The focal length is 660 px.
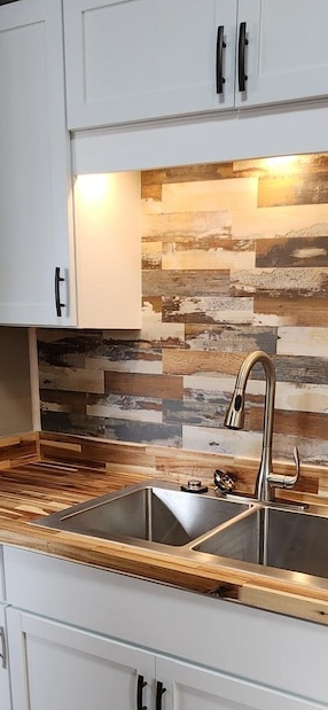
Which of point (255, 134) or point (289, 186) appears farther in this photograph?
point (289, 186)

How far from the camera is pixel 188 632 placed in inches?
51.5

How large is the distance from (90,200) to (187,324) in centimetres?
42

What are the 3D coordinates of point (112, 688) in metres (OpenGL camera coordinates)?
(-0.13, -0.79, -1.44)

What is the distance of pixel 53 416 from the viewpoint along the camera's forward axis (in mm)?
2363

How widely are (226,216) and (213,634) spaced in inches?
46.0

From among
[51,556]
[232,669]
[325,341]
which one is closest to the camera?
[232,669]

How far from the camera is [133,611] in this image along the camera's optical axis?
1387 mm

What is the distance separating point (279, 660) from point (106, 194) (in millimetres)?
1328

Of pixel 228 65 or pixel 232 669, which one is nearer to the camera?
pixel 232 669

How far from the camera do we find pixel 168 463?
207 cm

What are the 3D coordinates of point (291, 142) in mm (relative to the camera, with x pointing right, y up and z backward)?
(272, 419, -1496)

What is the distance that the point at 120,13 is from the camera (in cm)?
172

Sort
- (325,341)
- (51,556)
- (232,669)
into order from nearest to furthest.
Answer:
(232,669) → (51,556) → (325,341)

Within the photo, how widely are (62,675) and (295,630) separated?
0.68 meters

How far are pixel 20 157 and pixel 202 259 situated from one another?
0.54 m

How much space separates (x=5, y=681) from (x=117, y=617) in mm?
483

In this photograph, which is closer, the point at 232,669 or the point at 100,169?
the point at 232,669

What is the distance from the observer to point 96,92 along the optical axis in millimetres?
1759

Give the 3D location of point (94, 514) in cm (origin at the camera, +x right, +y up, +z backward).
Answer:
(-19, -43, -173)

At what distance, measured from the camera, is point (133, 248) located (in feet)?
6.87

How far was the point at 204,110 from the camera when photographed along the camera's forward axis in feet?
5.21

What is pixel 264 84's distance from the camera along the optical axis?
1.50 metres
